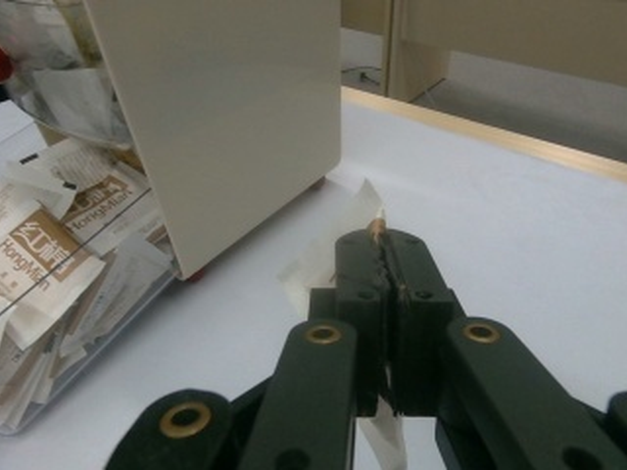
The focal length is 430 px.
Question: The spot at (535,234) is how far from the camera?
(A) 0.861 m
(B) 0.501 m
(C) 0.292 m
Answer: C

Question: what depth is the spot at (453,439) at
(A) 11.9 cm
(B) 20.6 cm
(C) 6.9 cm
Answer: C

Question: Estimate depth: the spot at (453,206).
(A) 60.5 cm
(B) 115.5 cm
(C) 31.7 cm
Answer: C

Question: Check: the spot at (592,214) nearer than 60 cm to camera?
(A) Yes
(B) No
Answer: A

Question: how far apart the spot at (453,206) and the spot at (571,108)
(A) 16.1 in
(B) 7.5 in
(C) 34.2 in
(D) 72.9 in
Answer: D

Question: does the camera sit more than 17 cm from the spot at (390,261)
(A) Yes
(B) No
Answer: B

